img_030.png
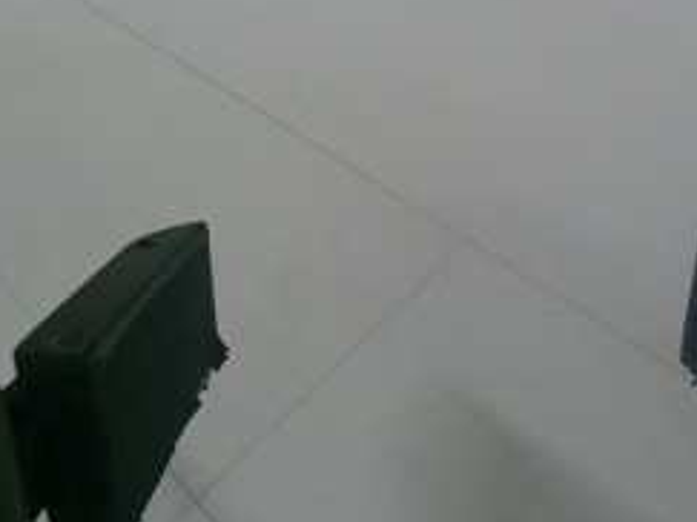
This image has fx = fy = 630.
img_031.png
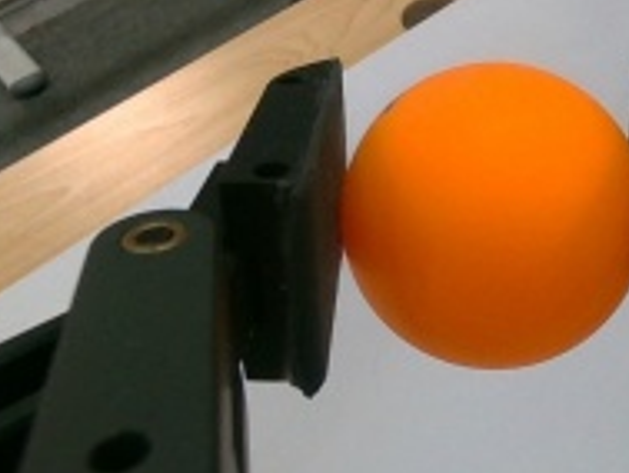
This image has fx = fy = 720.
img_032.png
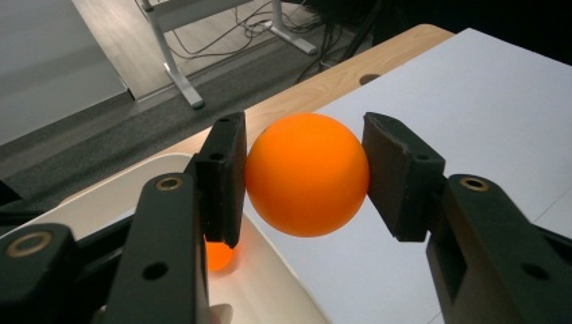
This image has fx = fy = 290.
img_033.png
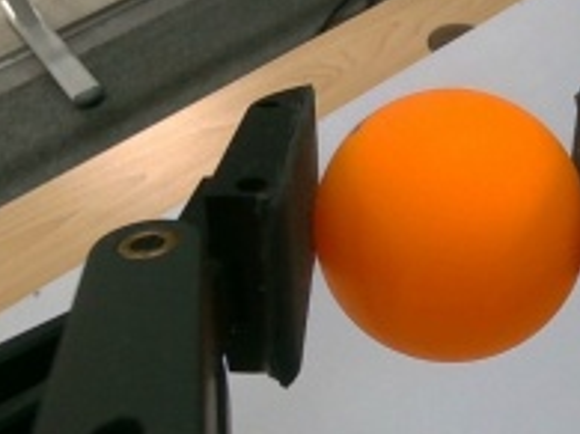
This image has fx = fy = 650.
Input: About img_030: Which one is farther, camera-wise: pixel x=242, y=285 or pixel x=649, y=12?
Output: Pixel x=649, y=12
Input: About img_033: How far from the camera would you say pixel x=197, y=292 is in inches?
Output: 2.8 inches
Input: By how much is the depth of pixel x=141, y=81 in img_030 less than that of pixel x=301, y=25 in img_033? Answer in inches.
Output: 58.4 inches
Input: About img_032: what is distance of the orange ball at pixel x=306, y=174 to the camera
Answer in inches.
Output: 3.8 inches
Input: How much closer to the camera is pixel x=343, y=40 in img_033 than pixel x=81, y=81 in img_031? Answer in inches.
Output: 40.9 inches
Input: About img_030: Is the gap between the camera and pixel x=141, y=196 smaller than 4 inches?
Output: No
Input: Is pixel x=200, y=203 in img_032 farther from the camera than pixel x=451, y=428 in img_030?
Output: No
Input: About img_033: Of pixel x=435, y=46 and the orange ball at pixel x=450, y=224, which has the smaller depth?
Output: The orange ball at pixel x=450, y=224
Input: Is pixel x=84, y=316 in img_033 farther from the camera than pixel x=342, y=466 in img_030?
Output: No
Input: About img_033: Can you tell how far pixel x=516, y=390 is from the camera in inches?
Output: 11.8 inches
